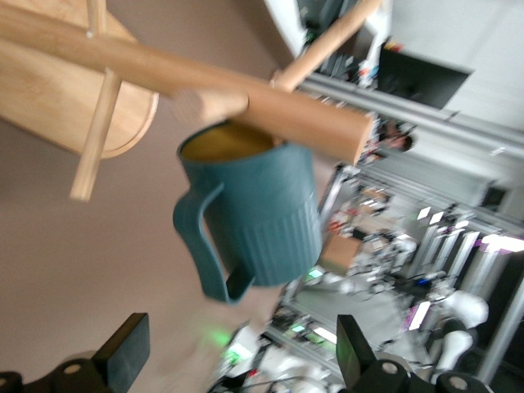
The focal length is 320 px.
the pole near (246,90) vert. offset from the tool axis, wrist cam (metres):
0.12 up
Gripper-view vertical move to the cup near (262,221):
up
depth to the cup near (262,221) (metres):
0.18
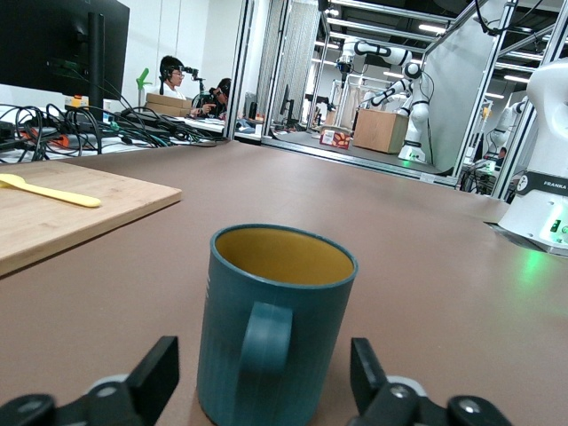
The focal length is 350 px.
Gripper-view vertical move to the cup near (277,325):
up
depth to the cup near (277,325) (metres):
0.15
